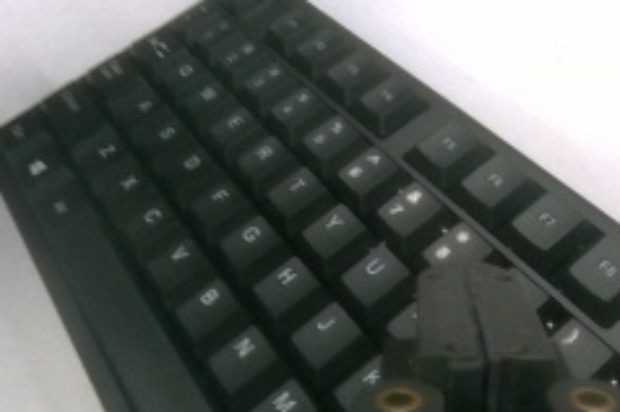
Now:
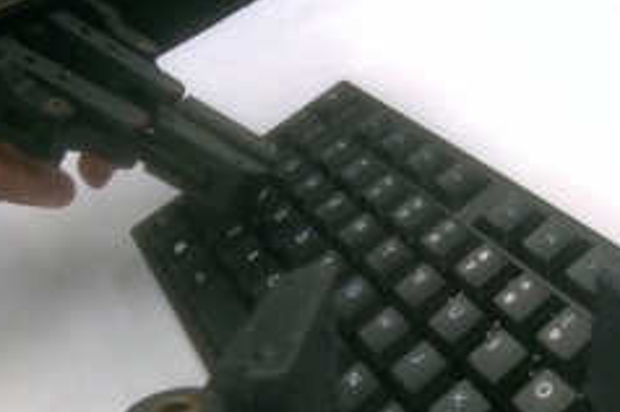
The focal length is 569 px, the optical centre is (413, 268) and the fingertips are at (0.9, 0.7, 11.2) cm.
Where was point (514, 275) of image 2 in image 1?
[450, 223]
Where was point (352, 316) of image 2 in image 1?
[249, 267]
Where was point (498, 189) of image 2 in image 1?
[437, 114]
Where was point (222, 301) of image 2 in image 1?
[89, 239]
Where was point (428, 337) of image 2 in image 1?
[339, 298]
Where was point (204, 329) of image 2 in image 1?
[63, 274]
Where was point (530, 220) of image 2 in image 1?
[472, 155]
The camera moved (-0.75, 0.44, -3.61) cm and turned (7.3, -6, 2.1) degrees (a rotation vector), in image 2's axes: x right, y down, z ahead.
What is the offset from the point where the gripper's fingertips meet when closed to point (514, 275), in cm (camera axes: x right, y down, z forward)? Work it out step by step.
In image 1: (450, 223)
Lens distortion: small
Without the rotation = (450, 223) rotated by (-7.3, 6, -2.1) degrees = (510, 293)
Disparity in y = 293 - 275 = 18 px
Pixels from centre = 293 - 268 = 25 px
Depth = (focal length · move down - pixels from centre · move ahead) / disparity = (569 · 0.44 - 25 · (-3.61)) / 18 = (250.36 - (-90.25)) / 18 = 340.61 / 18 = 18.9 cm
Right of the camera = (x - centre x) · depth / focal length = (514 - 413) · 18.9 / 569 = 3.4 cm
Down from the camera = (y - centre y) · depth / focal length = (275 - 268) · 18.9 / 569 = 0.2 cm
Offset = (right, down, depth) - fingertips = (3.4, 0.2, 18.9) - (0.9, 0.7, 11.2) = (2.5, -0.5, 7.7) cm
Is that point where the fingertips would close? no
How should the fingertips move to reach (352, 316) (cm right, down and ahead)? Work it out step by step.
In image 1: (249, 267)
Lens distortion: small
Without the rotation = (249, 267) rotated by (-7.3, 6, -2.1) degrees = (312, 344)
Disparity in x = 312 - 352 = -40 px
Pixels from centre = 312 - 413 = -101 px
Depth = (focal length · move right - pixels from centre · move ahead) / disparity = (569 · (-0.75) - (-101) · (-3.61)) / (-40) = (-426.75 - 364.61) / (-40) = -791.36 / (-40) = 19.8 cm
Right of the camera = (x - centre x) · depth / focal length = (352 - 413) · 19.8 / 569 = -2.1 cm
Down from the camera = (y - centre y) · depth / focal length = (316 - 268) · 19.8 / 569 = 1.7 cm
Offset = (right, down, depth) - fingertips = (-2.1, 1.7, 19.8) - (0.9, 0.7, 11.2) = (-3.0, 1.0, 8.6) cm
Is that point where the fingertips would close? no
